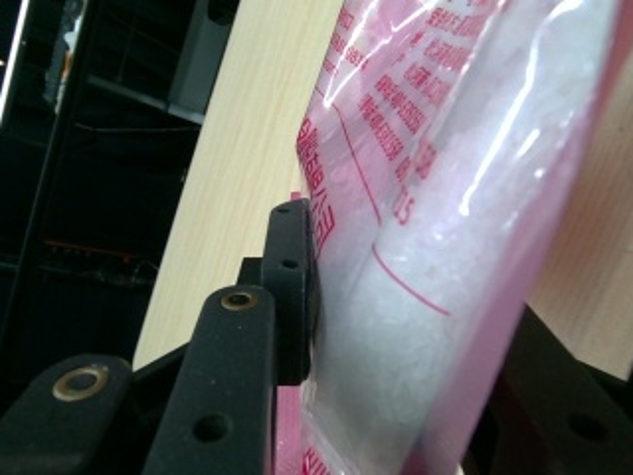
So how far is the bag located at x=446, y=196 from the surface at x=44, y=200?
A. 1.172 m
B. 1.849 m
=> A.
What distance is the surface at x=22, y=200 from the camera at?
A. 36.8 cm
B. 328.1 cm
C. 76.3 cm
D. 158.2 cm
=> D.
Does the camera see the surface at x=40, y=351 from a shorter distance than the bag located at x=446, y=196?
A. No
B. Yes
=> A.
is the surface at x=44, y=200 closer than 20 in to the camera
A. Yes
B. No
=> B.
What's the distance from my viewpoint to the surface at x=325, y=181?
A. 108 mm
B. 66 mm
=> A.
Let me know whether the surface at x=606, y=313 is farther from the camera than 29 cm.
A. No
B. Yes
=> A.
